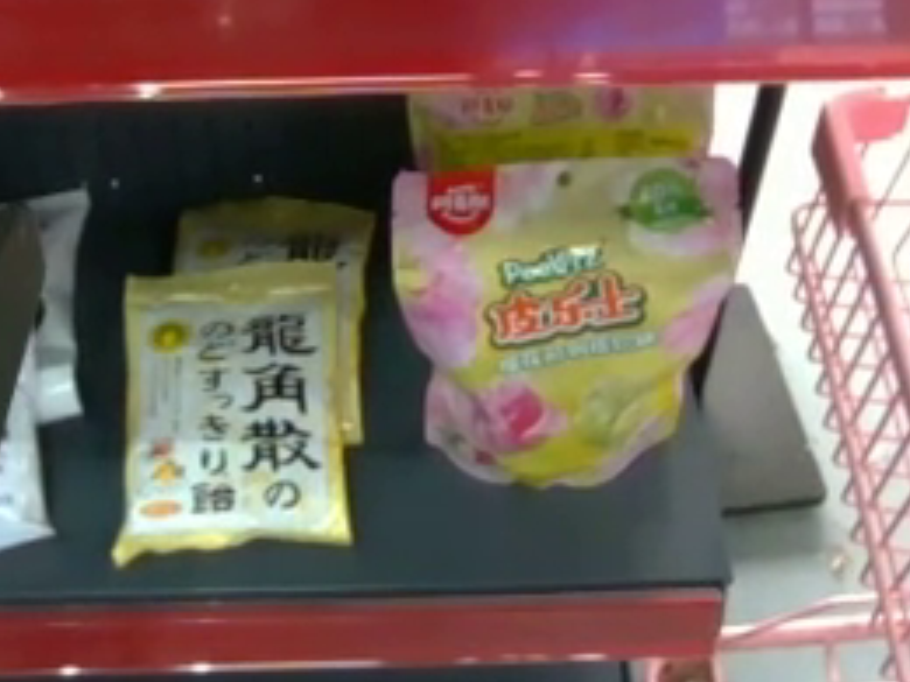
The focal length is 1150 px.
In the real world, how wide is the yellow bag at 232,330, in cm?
about 12.7 cm
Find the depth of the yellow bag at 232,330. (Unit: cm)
about 70.9 cm
